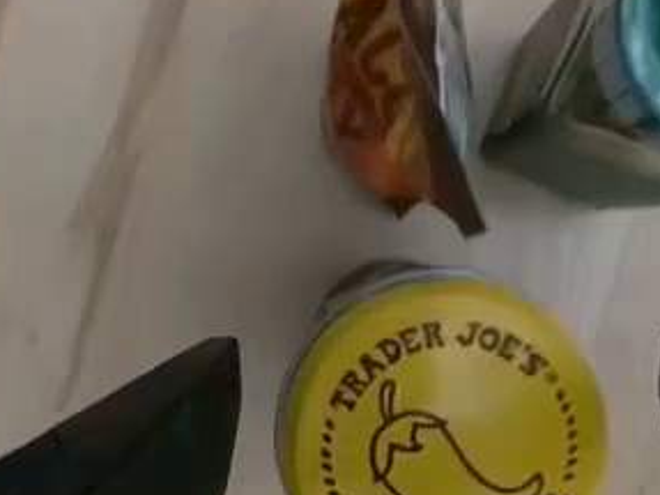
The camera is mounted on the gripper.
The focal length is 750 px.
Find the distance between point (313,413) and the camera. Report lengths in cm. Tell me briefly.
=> 10.7 cm or so.
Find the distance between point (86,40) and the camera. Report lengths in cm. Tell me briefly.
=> 21.4 cm or so.
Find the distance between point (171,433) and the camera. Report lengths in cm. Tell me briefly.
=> 8.2 cm or so.
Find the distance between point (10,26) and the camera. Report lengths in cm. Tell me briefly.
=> 21.4 cm or so.
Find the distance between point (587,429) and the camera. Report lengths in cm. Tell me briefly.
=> 10.7 cm or so.
